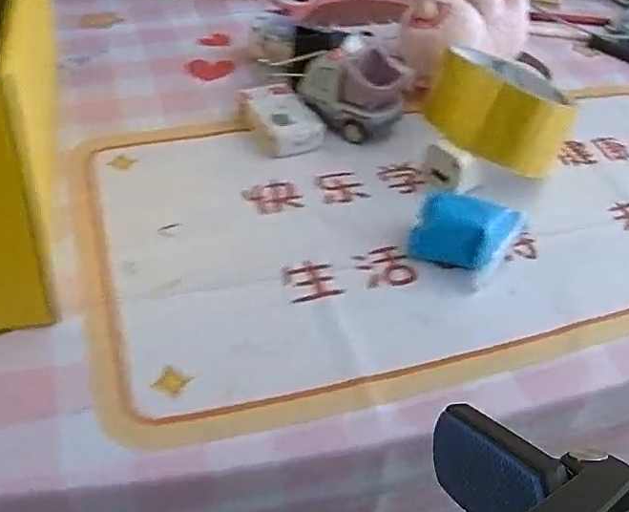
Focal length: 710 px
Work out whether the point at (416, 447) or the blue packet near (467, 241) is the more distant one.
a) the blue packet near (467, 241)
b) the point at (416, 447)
a)
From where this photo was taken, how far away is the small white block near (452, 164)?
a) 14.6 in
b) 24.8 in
a)
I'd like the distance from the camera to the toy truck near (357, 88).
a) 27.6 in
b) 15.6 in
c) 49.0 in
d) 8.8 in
b)
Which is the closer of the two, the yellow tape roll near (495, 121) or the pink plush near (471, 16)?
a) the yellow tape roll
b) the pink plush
a)
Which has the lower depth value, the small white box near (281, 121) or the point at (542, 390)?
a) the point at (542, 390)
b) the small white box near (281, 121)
a)
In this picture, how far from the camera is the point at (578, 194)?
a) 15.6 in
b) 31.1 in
a)
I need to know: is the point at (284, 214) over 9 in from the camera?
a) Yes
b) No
a)
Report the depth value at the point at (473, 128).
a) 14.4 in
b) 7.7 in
a)
